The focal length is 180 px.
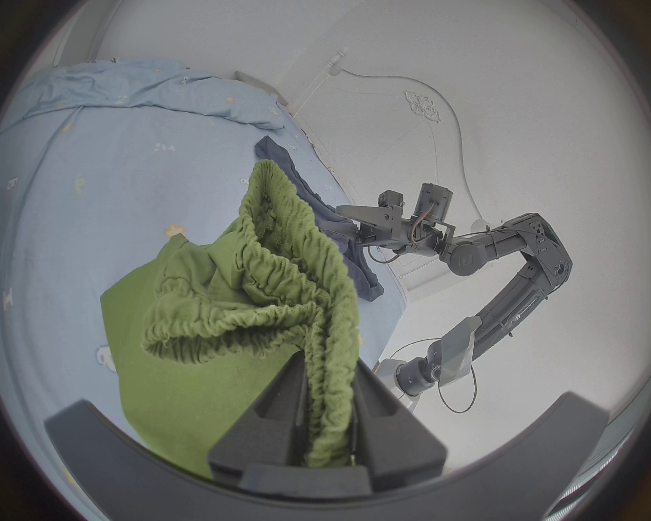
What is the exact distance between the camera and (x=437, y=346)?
32.6 centimetres

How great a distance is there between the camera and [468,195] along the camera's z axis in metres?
0.557

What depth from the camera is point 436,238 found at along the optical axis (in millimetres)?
279

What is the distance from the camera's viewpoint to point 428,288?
716mm

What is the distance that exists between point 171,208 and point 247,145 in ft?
1.204

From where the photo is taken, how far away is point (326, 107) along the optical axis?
2.726ft

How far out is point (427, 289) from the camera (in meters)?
0.717

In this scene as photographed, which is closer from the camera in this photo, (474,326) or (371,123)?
(474,326)

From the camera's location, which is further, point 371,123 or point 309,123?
point 309,123

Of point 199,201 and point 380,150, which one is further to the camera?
point 380,150

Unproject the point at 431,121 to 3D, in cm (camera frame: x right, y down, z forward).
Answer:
(45.9, -60.5, 56.3)

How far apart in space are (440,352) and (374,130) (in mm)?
924

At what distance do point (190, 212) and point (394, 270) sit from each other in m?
0.767

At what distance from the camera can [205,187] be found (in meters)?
0.311

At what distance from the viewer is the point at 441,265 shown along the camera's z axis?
0.672 meters

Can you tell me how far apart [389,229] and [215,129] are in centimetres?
59.0

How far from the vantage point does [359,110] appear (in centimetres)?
72.9

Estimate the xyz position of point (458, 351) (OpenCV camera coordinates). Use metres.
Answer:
(0.262, 0.178, 0.271)

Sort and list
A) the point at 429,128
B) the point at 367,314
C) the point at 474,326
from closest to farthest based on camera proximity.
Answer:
the point at 474,326 → the point at 367,314 → the point at 429,128

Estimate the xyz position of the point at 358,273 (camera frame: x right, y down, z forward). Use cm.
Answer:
(9.3, 3.5, 48.7)

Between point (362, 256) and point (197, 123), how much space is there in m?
0.653

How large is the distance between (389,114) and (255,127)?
611 mm

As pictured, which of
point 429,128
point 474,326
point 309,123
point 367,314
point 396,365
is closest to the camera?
point 474,326
